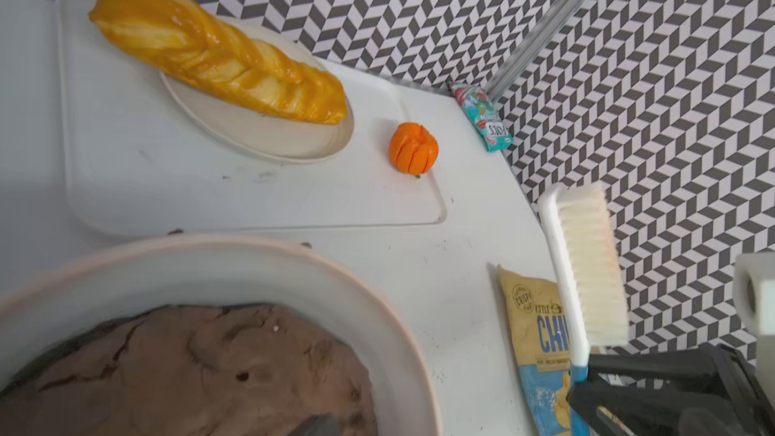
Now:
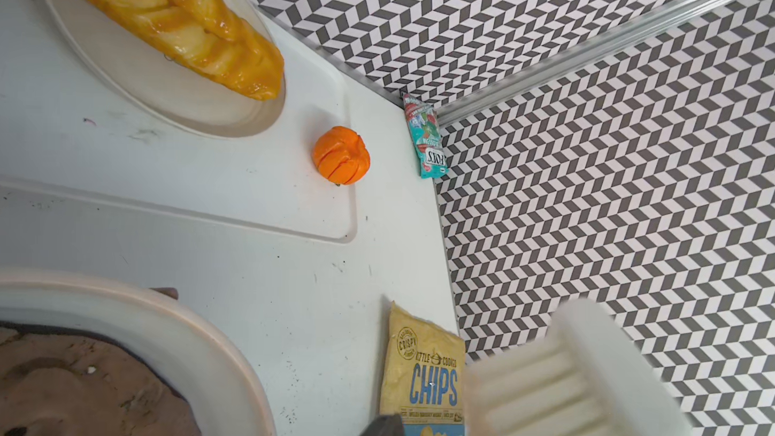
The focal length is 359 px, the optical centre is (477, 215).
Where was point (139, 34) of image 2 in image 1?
[236, 101]
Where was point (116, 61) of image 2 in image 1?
[229, 127]
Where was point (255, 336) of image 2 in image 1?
hidden
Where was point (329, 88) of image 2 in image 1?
[386, 99]
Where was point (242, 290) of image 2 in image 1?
[368, 280]
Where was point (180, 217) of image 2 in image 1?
[306, 232]
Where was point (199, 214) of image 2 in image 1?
[318, 226]
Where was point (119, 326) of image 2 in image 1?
[284, 289]
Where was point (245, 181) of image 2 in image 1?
[344, 193]
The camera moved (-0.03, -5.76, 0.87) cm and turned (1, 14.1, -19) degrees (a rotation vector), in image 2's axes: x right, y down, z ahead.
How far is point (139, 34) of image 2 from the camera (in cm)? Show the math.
Same point in image 1: (236, 101)
Lens distortion: small, but non-square pixels can throw off triangulation
Estimated depth ≈ 31.8 cm
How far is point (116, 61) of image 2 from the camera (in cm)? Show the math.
Same point in image 1: (229, 127)
Lens distortion: small, but non-square pixels can throw off triangulation
Estimated depth ≈ 31.7 cm
